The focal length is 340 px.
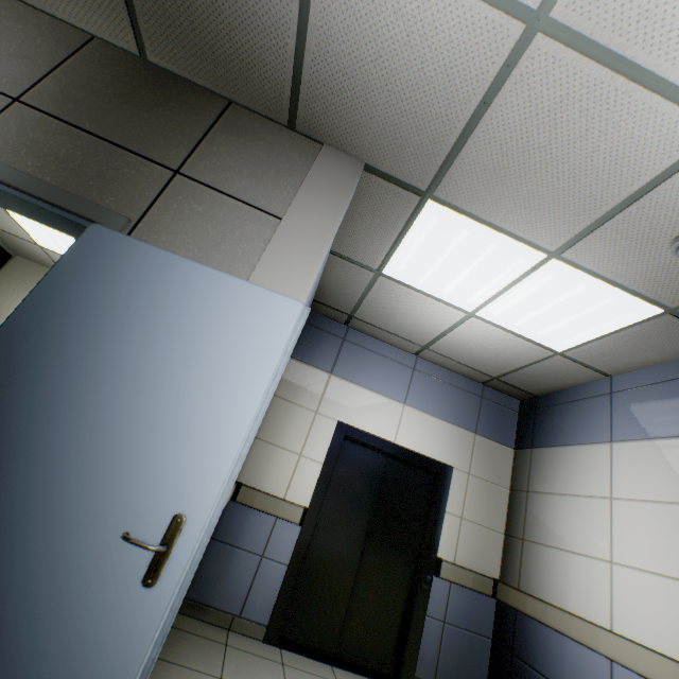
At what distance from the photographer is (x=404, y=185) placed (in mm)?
2330

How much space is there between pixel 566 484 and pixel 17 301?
8780mm

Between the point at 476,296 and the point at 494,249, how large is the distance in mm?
602

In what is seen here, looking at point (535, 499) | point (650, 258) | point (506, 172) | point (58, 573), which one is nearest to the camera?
point (58, 573)

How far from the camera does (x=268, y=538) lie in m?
3.39

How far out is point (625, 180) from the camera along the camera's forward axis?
184 cm

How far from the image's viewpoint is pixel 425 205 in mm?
2398

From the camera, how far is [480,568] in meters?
3.76

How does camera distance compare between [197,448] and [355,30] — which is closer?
[197,448]

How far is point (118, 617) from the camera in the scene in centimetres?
108

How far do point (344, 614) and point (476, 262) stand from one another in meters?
3.60

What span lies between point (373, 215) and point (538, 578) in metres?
3.75

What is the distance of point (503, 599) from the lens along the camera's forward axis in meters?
3.53

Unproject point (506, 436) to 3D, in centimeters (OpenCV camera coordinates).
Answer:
(216, 126, 440)

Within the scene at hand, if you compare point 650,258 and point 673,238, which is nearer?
point 673,238

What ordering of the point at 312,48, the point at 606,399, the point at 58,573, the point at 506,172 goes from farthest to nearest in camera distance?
the point at 606,399
the point at 506,172
the point at 312,48
the point at 58,573

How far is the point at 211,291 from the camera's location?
1562 mm

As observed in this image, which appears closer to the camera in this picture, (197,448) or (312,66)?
(197,448)

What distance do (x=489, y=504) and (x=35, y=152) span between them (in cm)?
501

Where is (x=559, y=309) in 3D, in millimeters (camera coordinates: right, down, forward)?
(1852, -254, 2855)

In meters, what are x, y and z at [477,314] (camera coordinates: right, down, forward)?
(1.34, -0.24, 3.29)

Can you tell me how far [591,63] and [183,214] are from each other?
2054mm

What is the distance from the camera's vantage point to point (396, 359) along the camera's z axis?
4422mm
